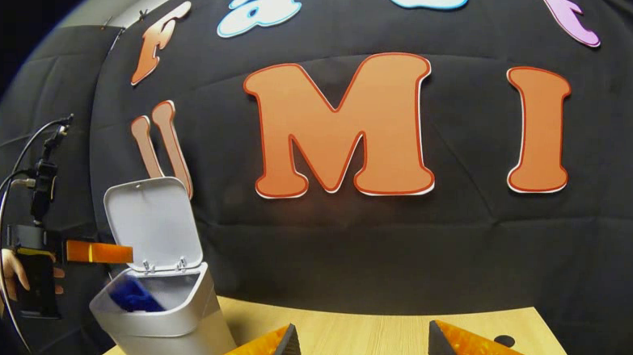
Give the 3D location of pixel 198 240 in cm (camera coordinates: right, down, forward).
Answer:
(-24.1, 13.2, 47.0)

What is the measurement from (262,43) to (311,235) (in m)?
0.547

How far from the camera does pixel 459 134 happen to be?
0.450 meters

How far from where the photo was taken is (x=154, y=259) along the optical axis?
46.9 centimetres

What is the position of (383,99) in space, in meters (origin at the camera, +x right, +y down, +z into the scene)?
(0.125, -0.178, 0.482)

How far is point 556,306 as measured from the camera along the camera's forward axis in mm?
409

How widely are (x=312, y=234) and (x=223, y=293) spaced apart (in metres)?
0.432

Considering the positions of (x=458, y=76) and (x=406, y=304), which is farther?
(x=406, y=304)

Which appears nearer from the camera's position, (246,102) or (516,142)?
(516,142)

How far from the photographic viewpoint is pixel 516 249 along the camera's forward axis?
1.450 feet

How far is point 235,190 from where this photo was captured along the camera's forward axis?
62.1cm

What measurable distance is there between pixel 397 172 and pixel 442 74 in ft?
0.821

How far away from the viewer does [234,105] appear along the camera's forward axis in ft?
1.899

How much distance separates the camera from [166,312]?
27.8 centimetres

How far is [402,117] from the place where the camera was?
477 mm

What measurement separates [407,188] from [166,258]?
1.762 ft

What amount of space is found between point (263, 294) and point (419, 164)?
0.594 meters

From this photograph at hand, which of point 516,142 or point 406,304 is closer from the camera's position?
point 516,142

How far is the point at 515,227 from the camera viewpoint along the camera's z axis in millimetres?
437

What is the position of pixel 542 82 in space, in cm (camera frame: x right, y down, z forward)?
(45.1, -26.1, 35.9)

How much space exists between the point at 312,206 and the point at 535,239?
531mm
